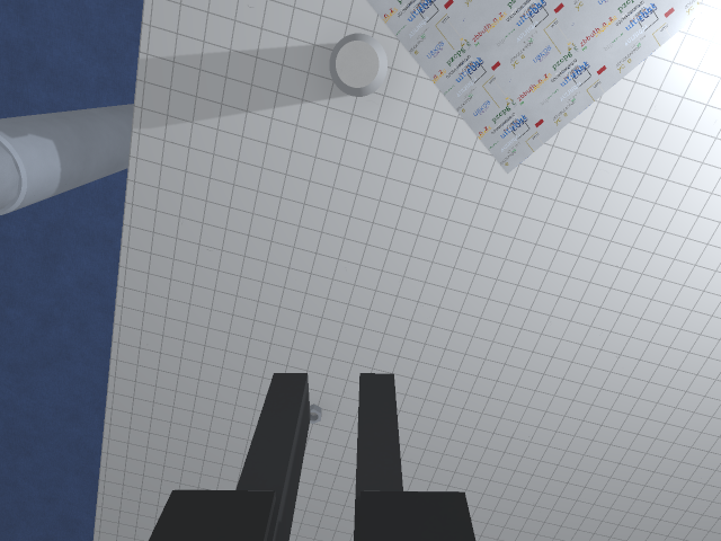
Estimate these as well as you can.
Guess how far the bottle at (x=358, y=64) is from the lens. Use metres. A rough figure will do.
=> 0.33 m.
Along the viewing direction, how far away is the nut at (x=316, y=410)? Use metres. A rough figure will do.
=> 0.57 m.
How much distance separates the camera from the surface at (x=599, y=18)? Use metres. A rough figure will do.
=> 0.42 m.
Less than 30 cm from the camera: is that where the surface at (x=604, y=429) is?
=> No.
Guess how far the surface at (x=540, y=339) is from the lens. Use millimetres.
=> 543 mm.
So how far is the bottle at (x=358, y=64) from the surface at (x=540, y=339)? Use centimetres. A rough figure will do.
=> 37 cm.
